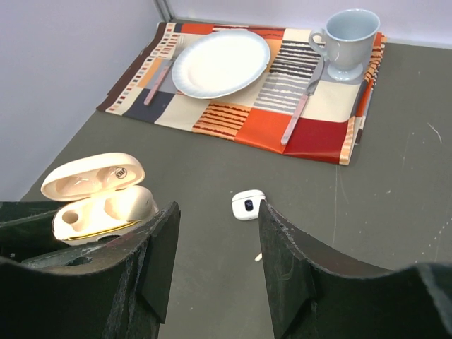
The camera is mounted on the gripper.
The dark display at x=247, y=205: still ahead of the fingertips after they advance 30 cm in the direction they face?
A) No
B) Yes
A) No
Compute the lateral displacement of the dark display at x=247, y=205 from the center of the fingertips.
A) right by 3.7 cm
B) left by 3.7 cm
A) right by 3.7 cm
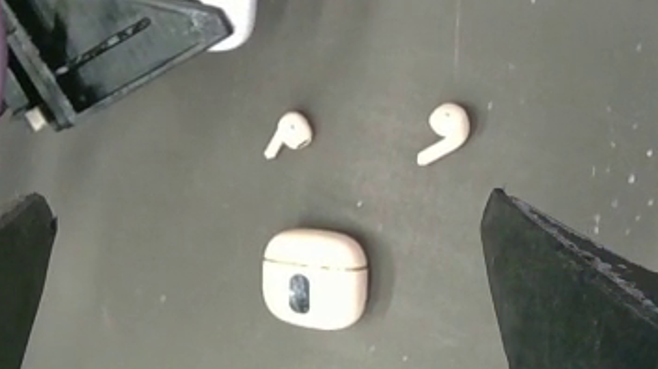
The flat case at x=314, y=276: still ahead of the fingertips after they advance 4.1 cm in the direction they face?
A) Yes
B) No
A) Yes
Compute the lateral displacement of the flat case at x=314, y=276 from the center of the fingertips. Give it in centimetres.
right by 1.7 cm
